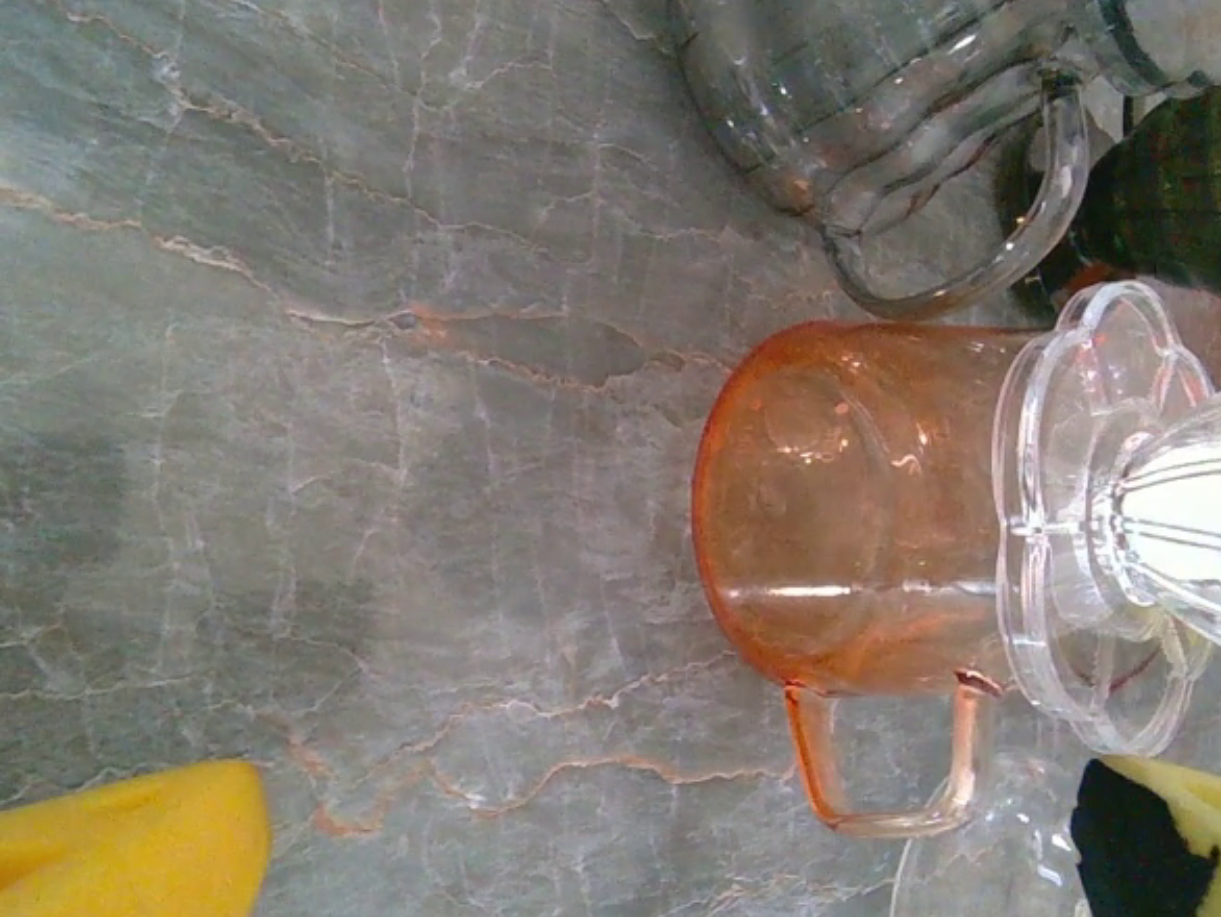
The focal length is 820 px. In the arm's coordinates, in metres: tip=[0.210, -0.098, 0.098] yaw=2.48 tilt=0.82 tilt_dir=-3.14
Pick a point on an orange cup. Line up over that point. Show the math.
Orange cup: pixel (855, 507)
Where the gripper would land: (376, 680)
Error right in the picture ~ 0.083 m
Error up in the picture ~ 0.033 m
Picture right, in the arm's axes = (cos(yaw), sin(yaw)) = (cos(2.48), sin(2.48)) = (-0.789, 0.614)
Picture up, in the arm's axes = (-sin(yaw), cos(yaw)) = (-0.614, -0.789)
Move = error right * picture right + error up * picture up = 0.083 * (-0.789, 0.614) + 0.033 * (-0.614, -0.789) = (-0.086, 0.025) m
Goal = tip + move = (0.210, -0.098) + (-0.086, 0.025) = (0.124, -0.073) m
Length of the move = sqrt((-0.086)**2 + 0.025**2) = 0.090 m
Lined up to begin with (within 0.02 m)? 0.090 >= 0.02, so no
